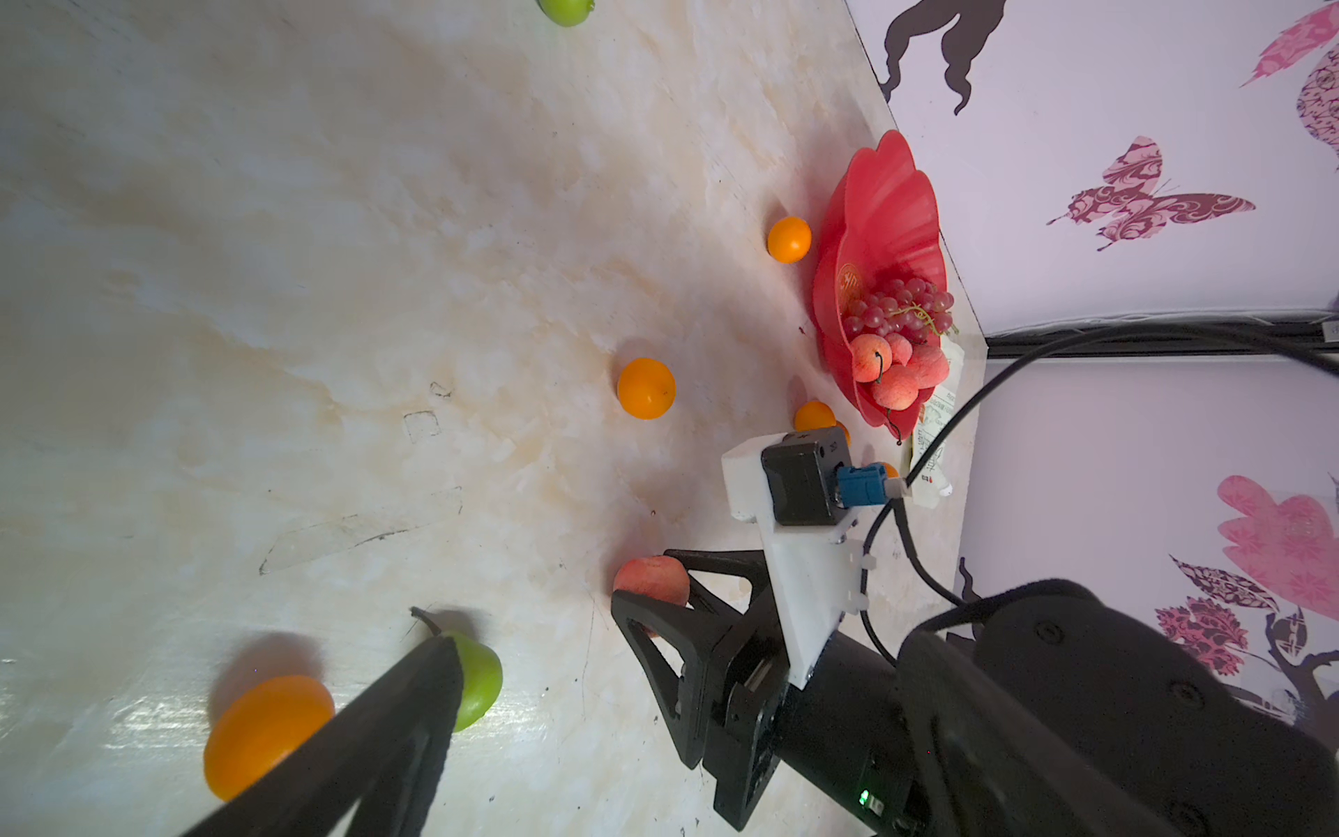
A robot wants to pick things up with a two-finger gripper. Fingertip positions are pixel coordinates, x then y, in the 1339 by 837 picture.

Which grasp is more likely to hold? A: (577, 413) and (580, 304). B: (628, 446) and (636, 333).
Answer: B

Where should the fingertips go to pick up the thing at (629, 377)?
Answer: [[632, 438], [635, 340]]

